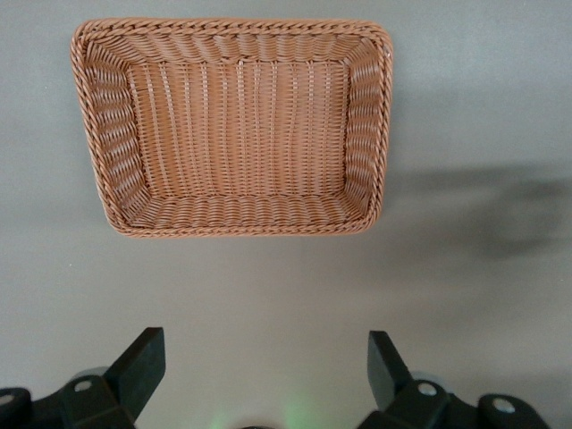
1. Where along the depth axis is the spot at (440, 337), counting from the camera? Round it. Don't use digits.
Sixty centimetres
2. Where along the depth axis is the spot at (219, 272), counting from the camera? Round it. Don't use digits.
Fifty-three centimetres
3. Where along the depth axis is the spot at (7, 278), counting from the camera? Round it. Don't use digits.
Fifty-two centimetres
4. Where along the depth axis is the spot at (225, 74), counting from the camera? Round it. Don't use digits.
Forty-two centimetres
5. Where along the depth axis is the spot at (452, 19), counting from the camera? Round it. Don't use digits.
Forty-two centimetres
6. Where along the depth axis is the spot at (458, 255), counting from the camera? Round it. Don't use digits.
Fifty-four centimetres
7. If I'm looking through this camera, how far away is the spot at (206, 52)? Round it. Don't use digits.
Forty centimetres
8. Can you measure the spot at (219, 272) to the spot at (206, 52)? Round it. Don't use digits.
Thirty-one centimetres
